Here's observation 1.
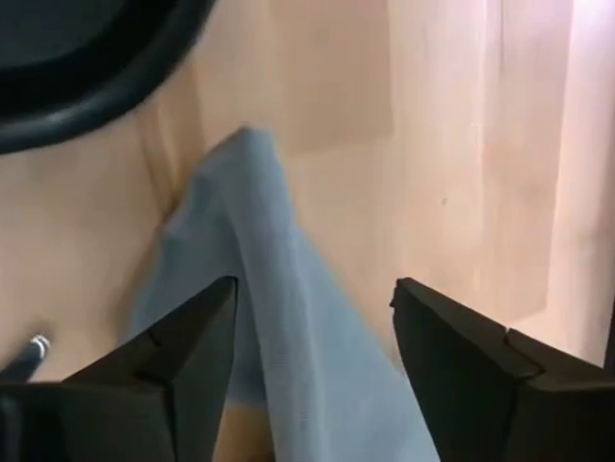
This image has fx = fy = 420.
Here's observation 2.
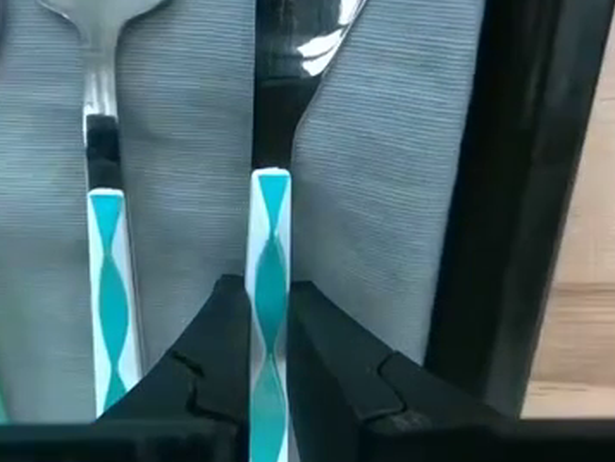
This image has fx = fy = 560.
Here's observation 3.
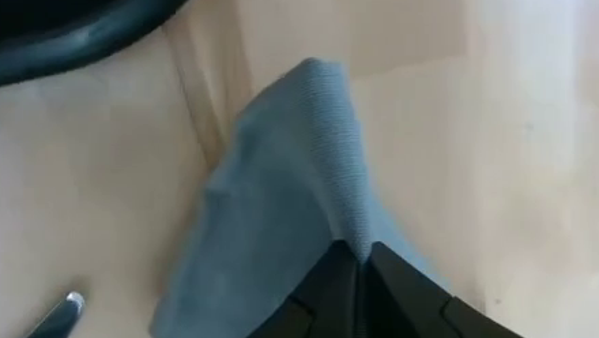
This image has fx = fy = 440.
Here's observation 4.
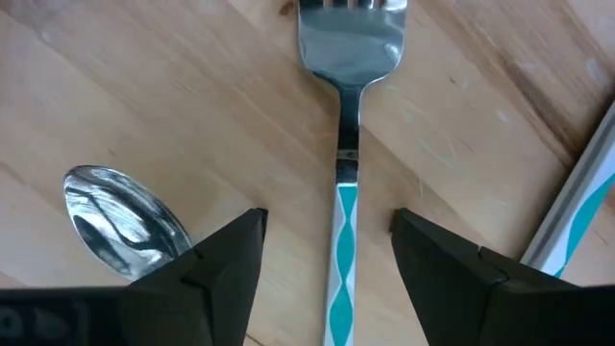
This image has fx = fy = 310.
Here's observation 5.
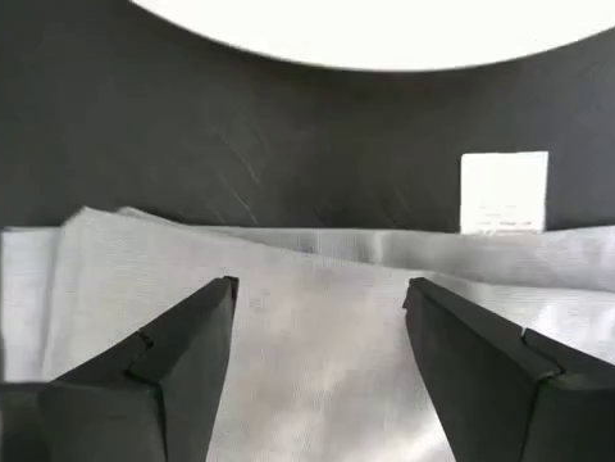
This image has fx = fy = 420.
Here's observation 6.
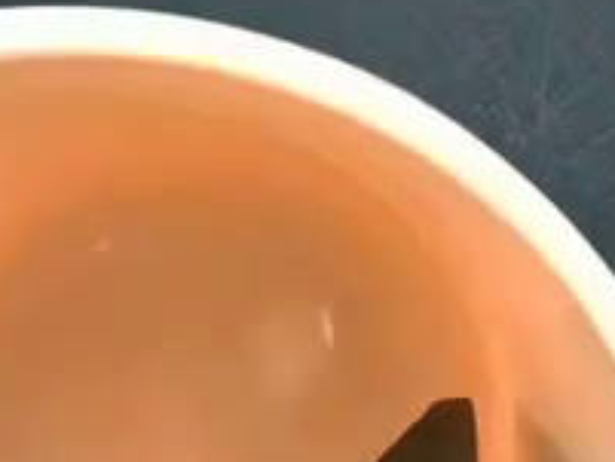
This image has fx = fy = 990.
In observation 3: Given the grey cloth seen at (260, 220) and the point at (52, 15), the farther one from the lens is the grey cloth seen at (260, 220).
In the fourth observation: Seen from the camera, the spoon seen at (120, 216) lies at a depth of 4 inches.
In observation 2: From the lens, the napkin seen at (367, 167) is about 4 inches away.
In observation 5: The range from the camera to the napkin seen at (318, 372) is 5 inches.
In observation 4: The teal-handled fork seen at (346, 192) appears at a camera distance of 4 inches.
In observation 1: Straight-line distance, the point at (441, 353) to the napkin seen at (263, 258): 4 inches.
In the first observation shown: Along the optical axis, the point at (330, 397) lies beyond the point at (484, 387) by 6 inches.
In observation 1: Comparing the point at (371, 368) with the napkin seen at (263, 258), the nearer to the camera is the napkin seen at (263, 258).
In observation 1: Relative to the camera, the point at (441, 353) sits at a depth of 3 inches.
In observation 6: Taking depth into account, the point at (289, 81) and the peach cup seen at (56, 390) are 3 inches apart.
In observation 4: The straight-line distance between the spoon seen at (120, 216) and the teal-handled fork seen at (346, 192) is 3 inches.
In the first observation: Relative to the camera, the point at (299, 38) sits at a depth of 7 inches.
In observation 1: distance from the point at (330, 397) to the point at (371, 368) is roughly 1 inch
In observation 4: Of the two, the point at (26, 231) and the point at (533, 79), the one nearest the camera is the point at (533, 79).
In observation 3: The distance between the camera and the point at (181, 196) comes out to 6 inches.
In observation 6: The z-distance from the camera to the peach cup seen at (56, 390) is 5 inches.
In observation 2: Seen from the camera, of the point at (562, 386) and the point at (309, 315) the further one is the point at (562, 386).
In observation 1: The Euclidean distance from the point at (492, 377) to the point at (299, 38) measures 6 inches.
